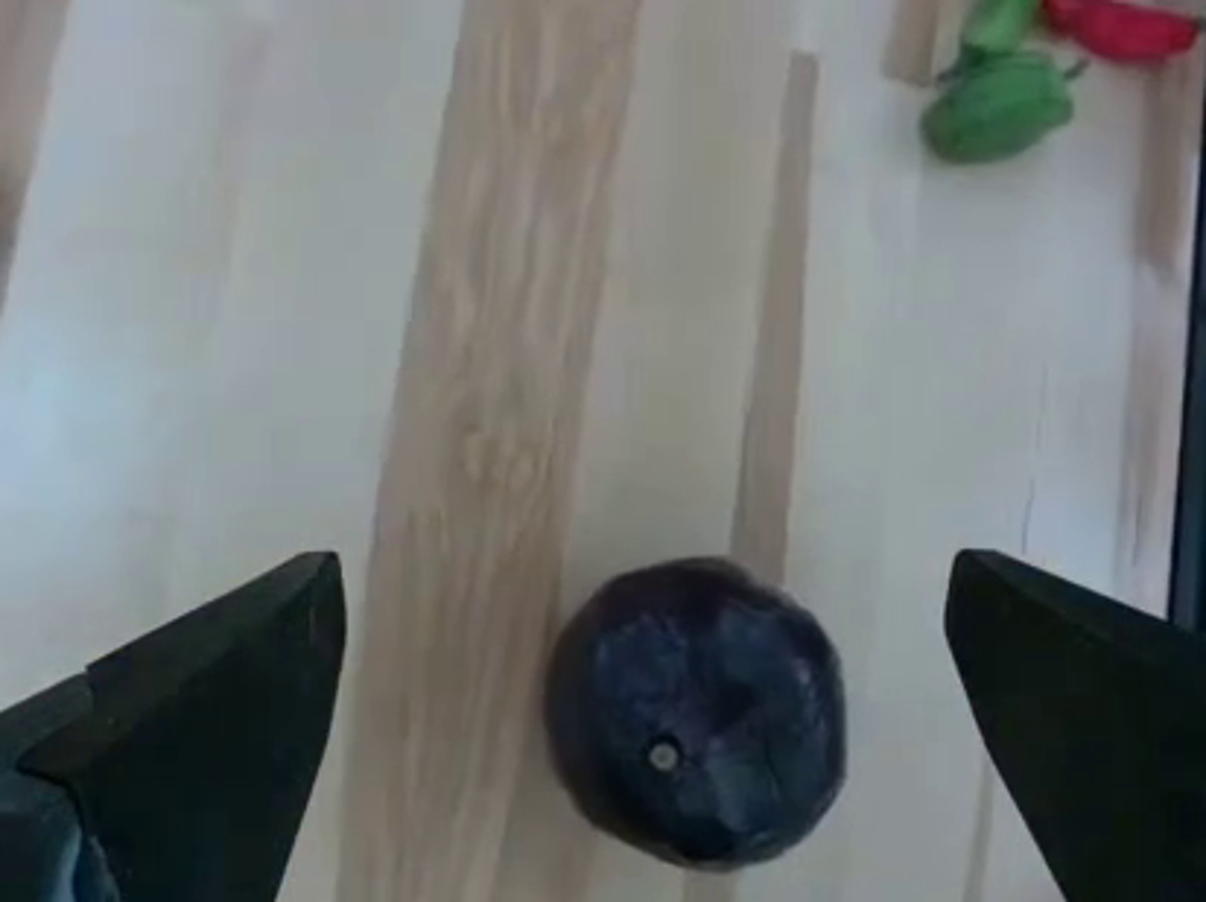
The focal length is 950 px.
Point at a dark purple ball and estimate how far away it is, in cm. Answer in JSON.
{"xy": [693, 710], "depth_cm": 18.9}
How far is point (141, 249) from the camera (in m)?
0.21
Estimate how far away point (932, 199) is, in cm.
26.8
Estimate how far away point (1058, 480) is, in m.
0.27
